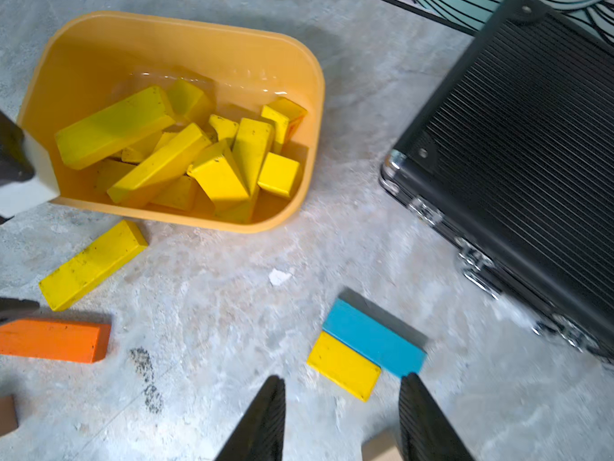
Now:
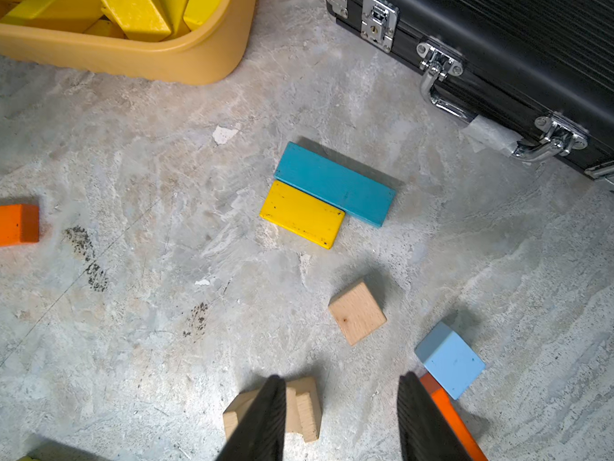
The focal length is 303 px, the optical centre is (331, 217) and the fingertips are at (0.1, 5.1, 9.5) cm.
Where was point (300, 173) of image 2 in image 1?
[345, 328]
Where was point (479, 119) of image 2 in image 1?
[503, 296]
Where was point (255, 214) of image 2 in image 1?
[300, 355]
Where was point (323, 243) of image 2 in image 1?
[360, 397]
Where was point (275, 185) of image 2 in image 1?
[322, 336]
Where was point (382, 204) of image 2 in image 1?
[414, 364]
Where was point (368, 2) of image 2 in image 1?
[419, 200]
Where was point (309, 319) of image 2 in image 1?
out of view
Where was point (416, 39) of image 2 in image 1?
[456, 233]
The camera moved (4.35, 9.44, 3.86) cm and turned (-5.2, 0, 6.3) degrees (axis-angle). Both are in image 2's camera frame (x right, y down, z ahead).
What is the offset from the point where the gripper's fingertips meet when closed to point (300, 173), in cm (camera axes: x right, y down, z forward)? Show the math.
Match in image 1: (345, 328)
Lens distortion: small, but non-square pixels can throw off triangulation
Estimated depth ~ 23.2 cm
Right of the camera ~ -2.4 cm
Down from the camera ~ -3.1 cm
Offset = (right, down, depth) - fingertips = (-2.4, -3.1, 23.2) - (0.1, 5.1, 9.5) = (-2.5, -8.2, 13.7) cm
Between the fingers? no
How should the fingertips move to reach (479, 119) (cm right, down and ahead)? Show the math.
Match in image 1: (503, 296)
Lens distortion: small, but non-square pixels can throw off triangulation
Estimated depth ~ 23.5 cm
Right of the camera ~ 11.4 cm
Down from the camera ~ -7.1 cm
Offset = (right, down, depth) - fingertips = (11.4, -7.1, 23.5) - (0.1, 5.1, 9.5) = (11.3, -12.2, 14.0) cm
Between the fingers? no
